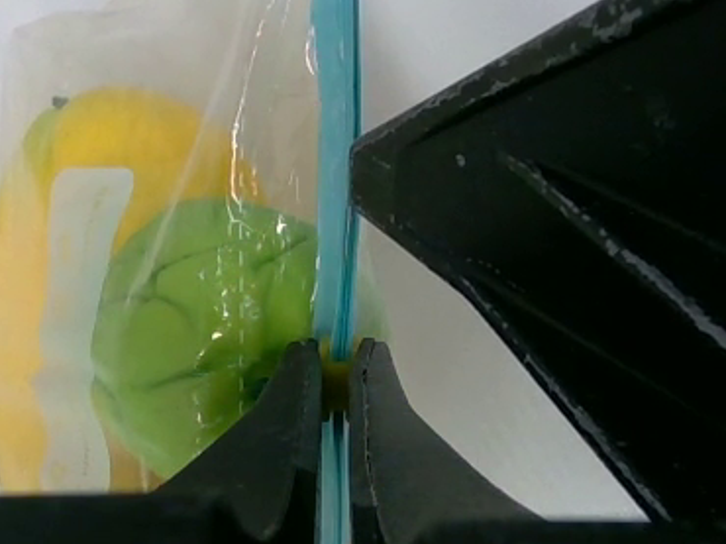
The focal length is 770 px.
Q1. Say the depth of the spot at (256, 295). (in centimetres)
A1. 14.8 centimetres.

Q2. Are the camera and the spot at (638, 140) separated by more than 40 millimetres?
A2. Yes.

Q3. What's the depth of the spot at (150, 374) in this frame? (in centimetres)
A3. 14.7 centimetres.

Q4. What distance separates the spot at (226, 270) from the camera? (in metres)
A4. 0.147 metres.

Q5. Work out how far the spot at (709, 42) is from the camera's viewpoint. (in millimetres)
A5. 71 millimetres.

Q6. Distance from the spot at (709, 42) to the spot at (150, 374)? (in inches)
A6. 4.5 inches.

